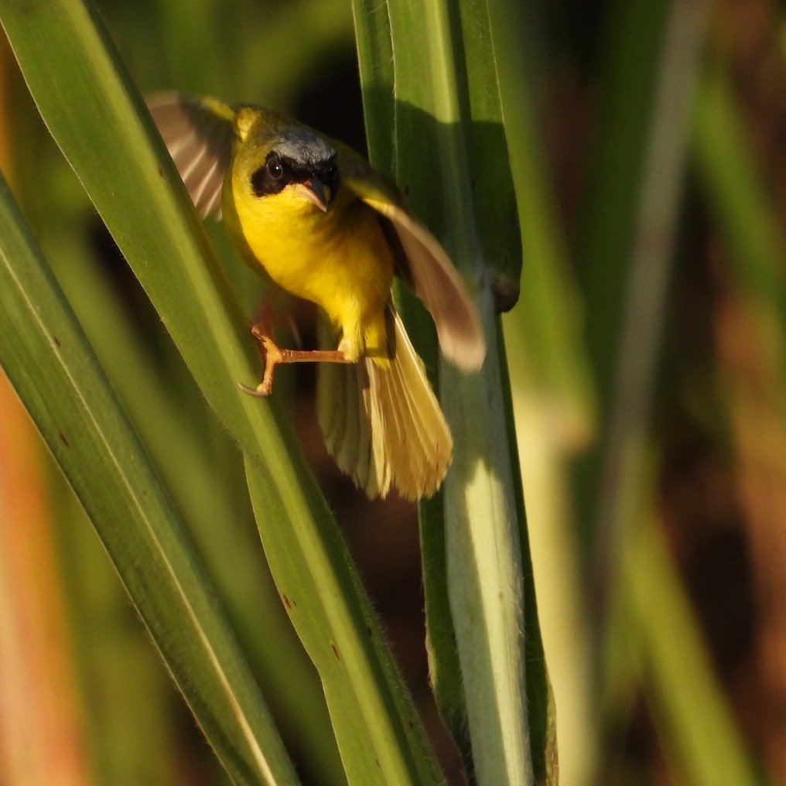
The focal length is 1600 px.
**Question:** Looking at this photo, what's the depth of the yellow bird at pixel [337, 272], in metres? Use a full sentence.
**Answer:** As far as I can tell, the yellow bird at pixel [337, 272] is 0.321 m from the camera.

